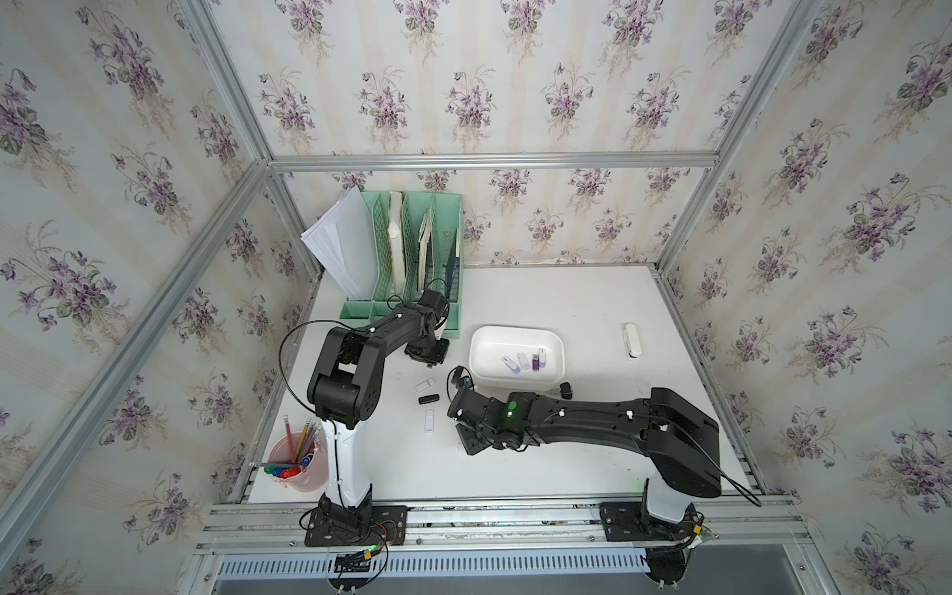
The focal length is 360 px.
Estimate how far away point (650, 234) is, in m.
1.196
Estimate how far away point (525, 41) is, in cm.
79.4
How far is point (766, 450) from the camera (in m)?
0.855
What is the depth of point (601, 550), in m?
0.728
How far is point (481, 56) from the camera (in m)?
0.812
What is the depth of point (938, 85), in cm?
54.3
